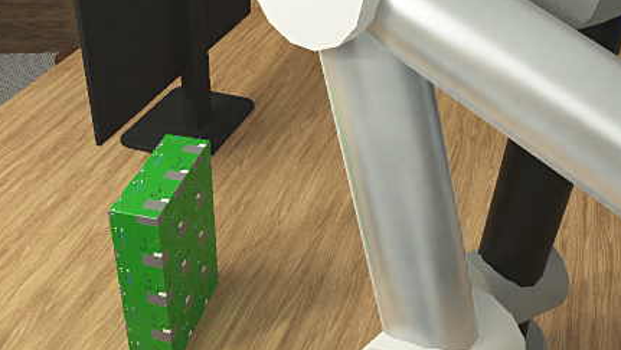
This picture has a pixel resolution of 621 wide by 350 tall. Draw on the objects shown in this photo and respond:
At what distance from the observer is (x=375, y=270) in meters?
0.626

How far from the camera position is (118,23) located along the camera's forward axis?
3.344 feet

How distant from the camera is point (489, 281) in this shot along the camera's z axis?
0.779 m

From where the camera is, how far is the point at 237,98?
136.8 cm

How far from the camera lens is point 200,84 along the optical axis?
1.248 metres

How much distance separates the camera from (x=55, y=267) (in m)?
0.995

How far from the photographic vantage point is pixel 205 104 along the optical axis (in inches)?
50.43
